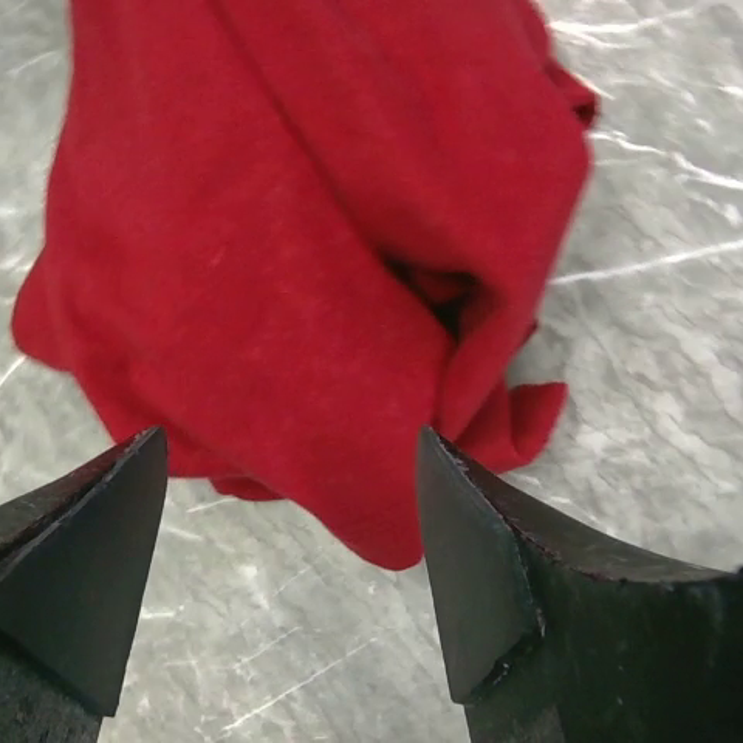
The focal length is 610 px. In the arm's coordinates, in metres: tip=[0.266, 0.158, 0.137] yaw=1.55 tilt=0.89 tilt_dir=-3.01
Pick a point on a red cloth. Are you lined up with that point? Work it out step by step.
Red cloth: at (313, 200)
Going straight down, the gripper lands at: (321, 425)
Offset right in the image ≈ -0.001 m
Offset up in the image ≈ 0.071 m
Image right, in the arm's axes = (cos(yaw), sin(yaw)) = (cos(1.55), sin(1.55)) = (0.021, 1.000)
Image up, in the arm's axes = (-sin(yaw), cos(yaw)) = (-1.000, 0.021)
Move = offset right · image right + offset up · image up = -0.001 · (0.021, 1.000) + 0.071 · (-1.000, 0.021) = (-0.071, 0.000) m
Goal = tip + move = (0.266, 0.158) + (-0.071, 0.000) = (0.195, 0.158) m
Length of the move = √((-0.071)² + 0.000²) = 0.071 m
Lined up (within 0.02 m)? 0.071 ≥ 0.02, so no
